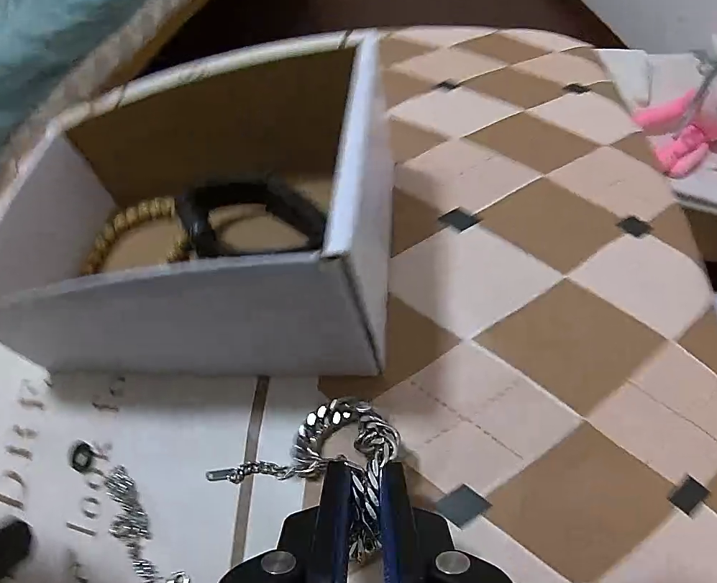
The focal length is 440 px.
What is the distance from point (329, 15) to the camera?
1470mm

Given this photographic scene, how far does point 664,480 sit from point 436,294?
0.365 ft

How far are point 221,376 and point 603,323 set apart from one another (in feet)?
0.498

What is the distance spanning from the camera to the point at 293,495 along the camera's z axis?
138mm

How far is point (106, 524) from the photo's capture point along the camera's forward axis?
141 mm

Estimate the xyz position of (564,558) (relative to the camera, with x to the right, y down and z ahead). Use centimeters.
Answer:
(6.6, 8.1, 11.0)

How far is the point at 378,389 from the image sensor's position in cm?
15.5

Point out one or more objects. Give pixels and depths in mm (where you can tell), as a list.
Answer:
- box [193, 311]: 126 mm
- chain [381, 437]
- black band [252, 217]

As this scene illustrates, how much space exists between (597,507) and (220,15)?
227.3cm

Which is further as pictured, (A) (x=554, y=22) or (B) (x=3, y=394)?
(A) (x=554, y=22)

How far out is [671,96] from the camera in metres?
0.608

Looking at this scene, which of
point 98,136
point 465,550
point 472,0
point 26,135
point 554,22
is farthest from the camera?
point 472,0

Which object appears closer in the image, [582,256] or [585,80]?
[582,256]

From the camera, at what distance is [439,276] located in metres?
0.177

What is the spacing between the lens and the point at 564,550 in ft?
0.366

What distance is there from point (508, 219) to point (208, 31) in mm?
1972

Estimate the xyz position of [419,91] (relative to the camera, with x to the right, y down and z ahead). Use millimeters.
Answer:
(37, -126, 256)

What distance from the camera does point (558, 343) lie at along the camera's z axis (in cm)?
15.1
